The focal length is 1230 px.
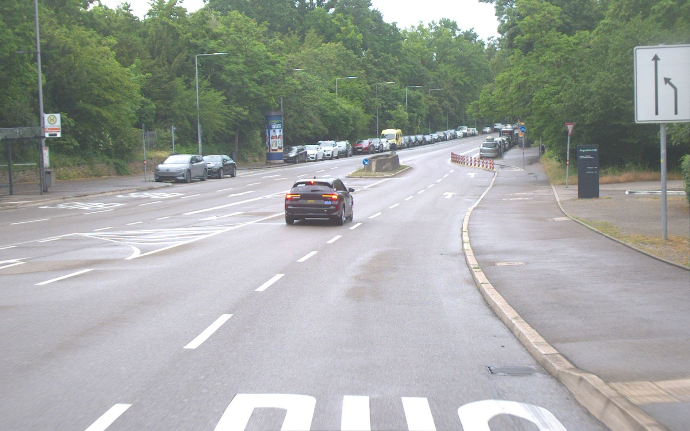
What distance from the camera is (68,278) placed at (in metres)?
19.5

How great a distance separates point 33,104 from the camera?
6281 cm

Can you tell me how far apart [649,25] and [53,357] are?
57052 mm

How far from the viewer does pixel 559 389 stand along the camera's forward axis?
990cm

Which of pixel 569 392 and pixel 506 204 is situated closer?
pixel 569 392

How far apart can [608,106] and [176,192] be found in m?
22.6

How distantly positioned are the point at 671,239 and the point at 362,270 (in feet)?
29.4

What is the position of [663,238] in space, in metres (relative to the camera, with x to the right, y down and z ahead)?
(7.27, 0.61, 27.93)

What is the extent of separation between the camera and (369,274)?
21.9 m

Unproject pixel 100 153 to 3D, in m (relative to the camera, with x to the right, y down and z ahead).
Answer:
(-14.15, -3.33, 71.94)

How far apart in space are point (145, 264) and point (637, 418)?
15684 mm

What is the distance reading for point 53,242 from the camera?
28.7 m

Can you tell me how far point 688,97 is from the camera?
84.7ft

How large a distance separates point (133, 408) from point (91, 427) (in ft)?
2.84

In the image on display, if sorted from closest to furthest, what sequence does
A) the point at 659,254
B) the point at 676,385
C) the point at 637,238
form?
the point at 676,385, the point at 659,254, the point at 637,238

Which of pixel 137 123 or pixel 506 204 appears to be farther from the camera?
pixel 137 123

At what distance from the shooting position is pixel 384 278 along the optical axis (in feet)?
68.7

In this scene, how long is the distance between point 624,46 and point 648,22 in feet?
7.08

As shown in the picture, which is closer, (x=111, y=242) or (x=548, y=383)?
(x=548, y=383)

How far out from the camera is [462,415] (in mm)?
8772

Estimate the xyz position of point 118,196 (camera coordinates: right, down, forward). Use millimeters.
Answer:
(-9877, -651, 54312)

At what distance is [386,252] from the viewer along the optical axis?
2728 centimetres

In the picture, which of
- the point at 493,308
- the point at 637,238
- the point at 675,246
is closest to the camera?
the point at 493,308
